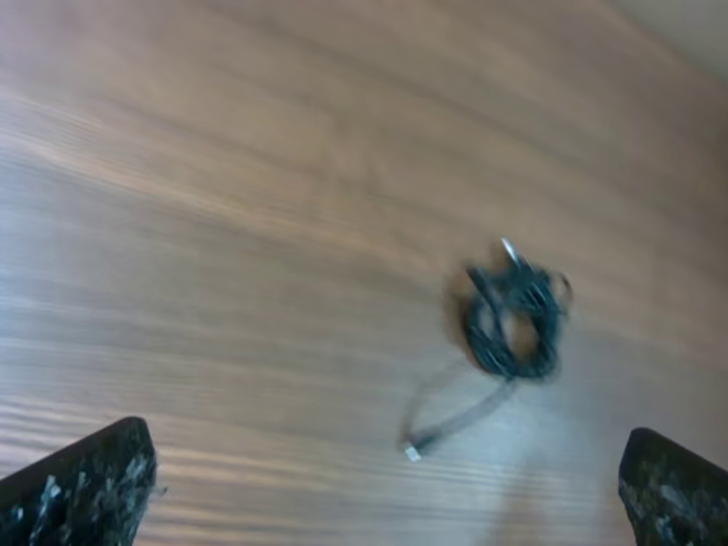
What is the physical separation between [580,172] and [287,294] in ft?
1.042

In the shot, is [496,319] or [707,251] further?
[707,251]

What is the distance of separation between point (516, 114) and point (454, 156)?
0.304ft

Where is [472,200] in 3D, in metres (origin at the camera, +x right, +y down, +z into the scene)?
(0.089, -0.059, 0.399)

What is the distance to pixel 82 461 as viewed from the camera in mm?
76

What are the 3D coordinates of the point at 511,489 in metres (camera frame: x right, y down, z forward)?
(0.112, 0.163, 0.362)

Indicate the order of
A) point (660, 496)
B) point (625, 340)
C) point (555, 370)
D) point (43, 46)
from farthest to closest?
point (625, 340) > point (555, 370) > point (43, 46) > point (660, 496)

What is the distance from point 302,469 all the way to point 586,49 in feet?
1.625

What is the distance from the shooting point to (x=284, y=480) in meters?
0.296

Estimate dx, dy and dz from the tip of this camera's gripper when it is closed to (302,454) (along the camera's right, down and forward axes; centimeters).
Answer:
(-4.2, 7.7, 20.8)

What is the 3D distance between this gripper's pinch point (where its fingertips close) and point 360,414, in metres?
0.236

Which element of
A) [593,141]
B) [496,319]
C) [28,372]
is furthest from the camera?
[593,141]

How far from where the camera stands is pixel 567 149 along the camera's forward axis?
46.3 centimetres

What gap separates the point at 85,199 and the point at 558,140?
15.55 inches

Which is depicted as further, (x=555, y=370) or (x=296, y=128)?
(x=555, y=370)

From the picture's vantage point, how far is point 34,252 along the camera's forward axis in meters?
0.266

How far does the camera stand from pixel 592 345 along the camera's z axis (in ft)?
1.402

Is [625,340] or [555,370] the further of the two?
[625,340]

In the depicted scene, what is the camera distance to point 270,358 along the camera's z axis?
30.6 centimetres

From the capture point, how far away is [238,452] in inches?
11.35

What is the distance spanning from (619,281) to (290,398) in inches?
13.28

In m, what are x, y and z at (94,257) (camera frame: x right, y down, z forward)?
(-0.147, -0.009, 0.277)

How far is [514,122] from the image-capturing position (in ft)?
1.443

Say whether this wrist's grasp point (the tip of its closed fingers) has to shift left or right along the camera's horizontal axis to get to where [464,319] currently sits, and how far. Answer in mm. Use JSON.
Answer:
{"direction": "right", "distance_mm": 73}

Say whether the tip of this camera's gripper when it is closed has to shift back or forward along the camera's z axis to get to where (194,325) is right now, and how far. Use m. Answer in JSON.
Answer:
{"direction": "forward", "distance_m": 0.197}

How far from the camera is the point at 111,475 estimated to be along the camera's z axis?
8.4cm

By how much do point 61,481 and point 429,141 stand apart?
1.184 feet
